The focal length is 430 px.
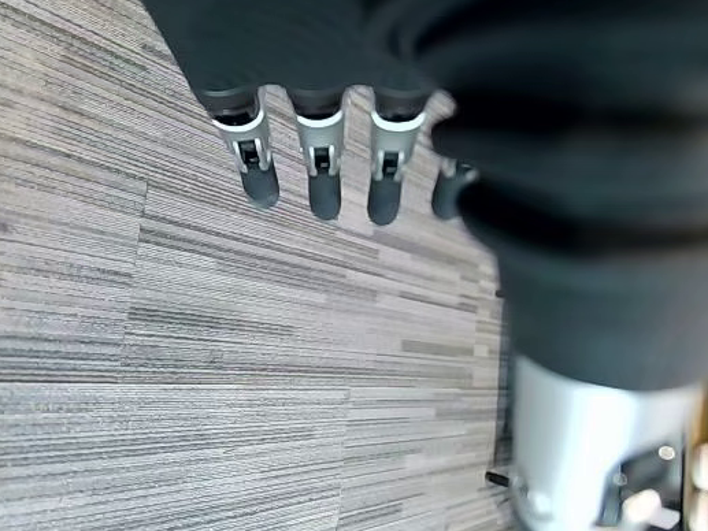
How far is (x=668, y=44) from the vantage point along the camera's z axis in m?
0.041

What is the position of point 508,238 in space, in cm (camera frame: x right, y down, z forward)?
(2.3, -0.4, 6.2)

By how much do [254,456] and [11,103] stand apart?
1.903ft

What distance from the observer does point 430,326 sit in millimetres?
1016

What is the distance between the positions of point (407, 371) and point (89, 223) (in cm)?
66.3

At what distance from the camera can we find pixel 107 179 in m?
0.590

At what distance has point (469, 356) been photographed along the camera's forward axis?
1.120 metres

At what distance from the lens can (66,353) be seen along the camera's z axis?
21.75 inches

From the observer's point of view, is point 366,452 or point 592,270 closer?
point 592,270

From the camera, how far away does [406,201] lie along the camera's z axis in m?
0.974

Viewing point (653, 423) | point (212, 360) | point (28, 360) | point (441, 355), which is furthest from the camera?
point (441, 355)

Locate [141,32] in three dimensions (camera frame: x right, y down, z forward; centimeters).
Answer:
(-28.8, -31.8, 62.5)

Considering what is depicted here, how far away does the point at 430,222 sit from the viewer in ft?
3.381

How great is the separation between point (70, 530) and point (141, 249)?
0.361 metres

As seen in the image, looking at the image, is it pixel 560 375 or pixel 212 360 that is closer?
pixel 560 375

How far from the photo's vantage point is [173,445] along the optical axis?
0.629m

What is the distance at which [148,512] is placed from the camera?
603mm

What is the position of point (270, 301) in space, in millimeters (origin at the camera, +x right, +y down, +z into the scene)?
(-142, 64, 742)

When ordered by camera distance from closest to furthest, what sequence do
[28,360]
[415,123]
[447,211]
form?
[415,123], [447,211], [28,360]

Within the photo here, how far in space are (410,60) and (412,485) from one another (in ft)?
3.421

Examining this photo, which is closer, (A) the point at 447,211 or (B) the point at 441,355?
(A) the point at 447,211

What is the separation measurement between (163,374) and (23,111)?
0.364 m

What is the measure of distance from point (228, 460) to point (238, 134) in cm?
66.8
